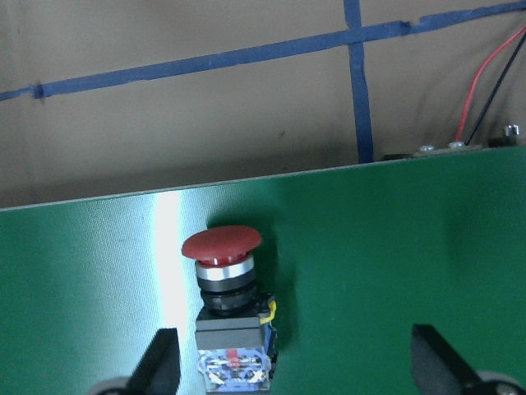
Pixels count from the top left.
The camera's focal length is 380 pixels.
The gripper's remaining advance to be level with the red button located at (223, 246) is 0.9 in.
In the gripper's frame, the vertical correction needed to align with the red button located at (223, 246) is 1.3 in up.
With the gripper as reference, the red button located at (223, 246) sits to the left.
